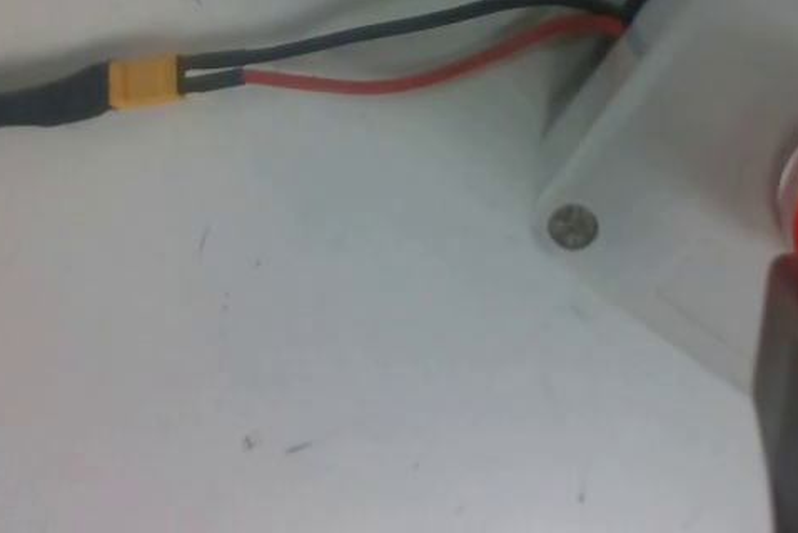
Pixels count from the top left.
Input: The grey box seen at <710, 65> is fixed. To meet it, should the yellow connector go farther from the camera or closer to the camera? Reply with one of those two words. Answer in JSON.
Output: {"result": "closer"}
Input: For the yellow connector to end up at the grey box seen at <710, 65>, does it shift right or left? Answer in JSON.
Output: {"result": "right"}
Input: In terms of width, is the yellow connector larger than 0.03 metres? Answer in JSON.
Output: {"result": false}
